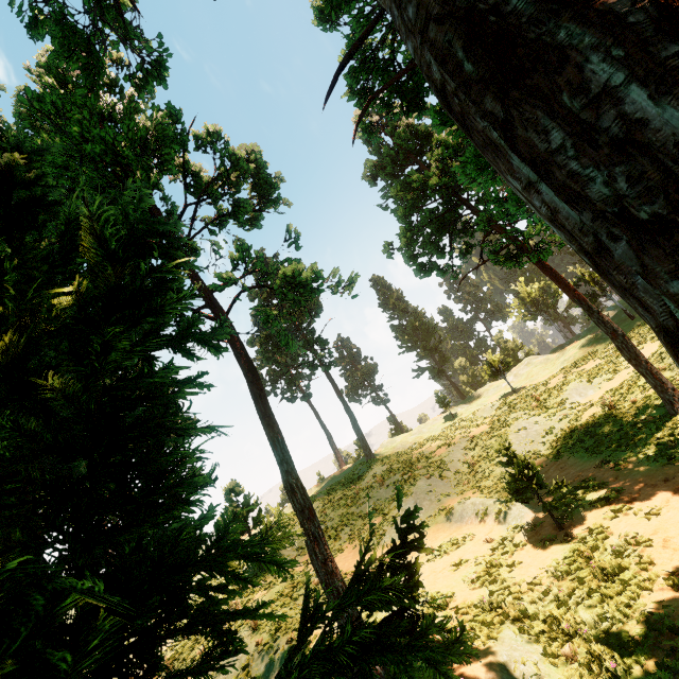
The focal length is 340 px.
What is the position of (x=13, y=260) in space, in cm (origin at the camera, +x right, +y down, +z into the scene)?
(-258, -63, 269)

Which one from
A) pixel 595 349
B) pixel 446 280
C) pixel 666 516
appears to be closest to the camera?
pixel 666 516

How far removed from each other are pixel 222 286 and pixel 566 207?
9.59 meters

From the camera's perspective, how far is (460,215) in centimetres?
1902

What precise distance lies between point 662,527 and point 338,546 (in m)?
17.5

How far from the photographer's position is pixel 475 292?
220 feet

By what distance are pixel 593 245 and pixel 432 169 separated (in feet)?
61.1

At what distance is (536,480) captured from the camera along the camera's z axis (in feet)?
39.8

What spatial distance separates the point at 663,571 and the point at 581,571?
1.93 m

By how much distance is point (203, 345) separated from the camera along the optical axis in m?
3.17

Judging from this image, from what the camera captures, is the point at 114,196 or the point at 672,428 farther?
the point at 672,428

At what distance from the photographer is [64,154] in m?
8.18

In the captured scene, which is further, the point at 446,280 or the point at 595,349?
the point at 446,280

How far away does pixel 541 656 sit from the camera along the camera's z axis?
7.63 m

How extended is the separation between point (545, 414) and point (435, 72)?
1044 inches

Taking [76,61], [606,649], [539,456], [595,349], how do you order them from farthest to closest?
1. [595,349]
2. [539,456]
3. [76,61]
4. [606,649]

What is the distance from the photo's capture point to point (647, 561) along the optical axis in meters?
8.53

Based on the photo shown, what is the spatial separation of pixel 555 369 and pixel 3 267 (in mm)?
41920

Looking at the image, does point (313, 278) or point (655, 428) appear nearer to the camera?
point (313, 278)

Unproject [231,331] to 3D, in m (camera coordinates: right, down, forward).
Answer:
(-1.00, -0.07, 3.16)

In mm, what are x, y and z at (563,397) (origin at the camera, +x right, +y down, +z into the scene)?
(16079, 4143, 24328)

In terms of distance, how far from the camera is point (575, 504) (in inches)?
514

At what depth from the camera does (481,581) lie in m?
11.2
